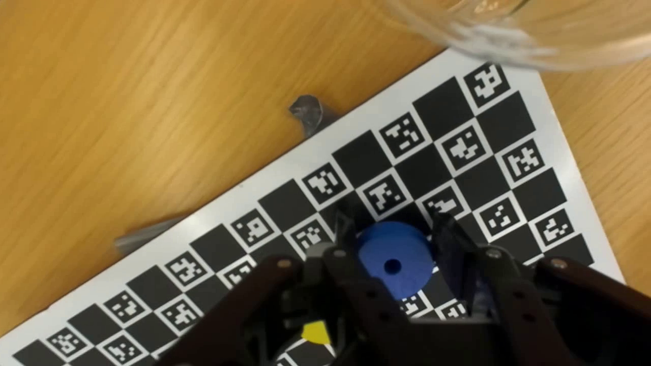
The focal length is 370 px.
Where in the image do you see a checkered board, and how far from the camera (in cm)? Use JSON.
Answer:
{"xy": [361, 155], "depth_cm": 16.7}

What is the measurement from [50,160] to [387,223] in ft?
0.53

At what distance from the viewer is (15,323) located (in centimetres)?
21.0

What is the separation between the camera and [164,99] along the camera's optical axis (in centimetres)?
16.9

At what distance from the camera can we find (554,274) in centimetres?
11.4

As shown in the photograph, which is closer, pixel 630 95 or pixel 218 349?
pixel 218 349

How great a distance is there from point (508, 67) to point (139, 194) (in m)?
0.18

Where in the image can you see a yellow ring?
[316,333]

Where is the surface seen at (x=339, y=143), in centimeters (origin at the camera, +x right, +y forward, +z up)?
(0.6, 16.5, 1.9)

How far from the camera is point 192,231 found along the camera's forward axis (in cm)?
17.7

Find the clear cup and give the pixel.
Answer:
(513, 44)

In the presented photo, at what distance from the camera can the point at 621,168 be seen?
7.05 inches

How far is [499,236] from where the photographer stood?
0.603ft

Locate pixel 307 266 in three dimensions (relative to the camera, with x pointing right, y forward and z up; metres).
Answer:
(-0.006, 0.126, -0.027)

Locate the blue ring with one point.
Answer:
(408, 254)

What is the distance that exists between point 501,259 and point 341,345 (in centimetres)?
6.0

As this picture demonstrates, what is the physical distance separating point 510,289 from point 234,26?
0.467 feet

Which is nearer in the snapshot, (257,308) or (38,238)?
(257,308)

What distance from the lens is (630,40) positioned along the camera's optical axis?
6.32 inches

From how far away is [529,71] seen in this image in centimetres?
15.7

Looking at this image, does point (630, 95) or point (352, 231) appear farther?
point (630, 95)
